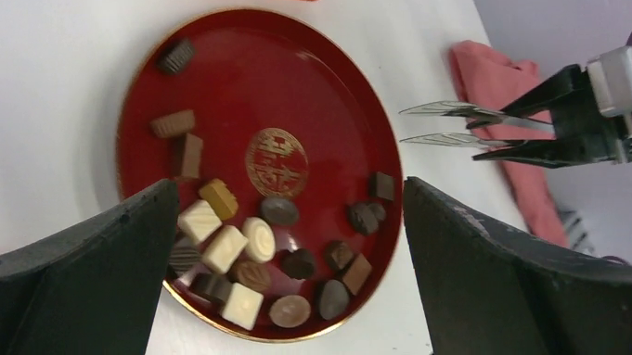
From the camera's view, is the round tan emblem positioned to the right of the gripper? no
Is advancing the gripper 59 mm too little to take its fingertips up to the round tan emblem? yes
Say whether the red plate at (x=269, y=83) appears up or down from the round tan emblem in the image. up
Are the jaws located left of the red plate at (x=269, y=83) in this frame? no
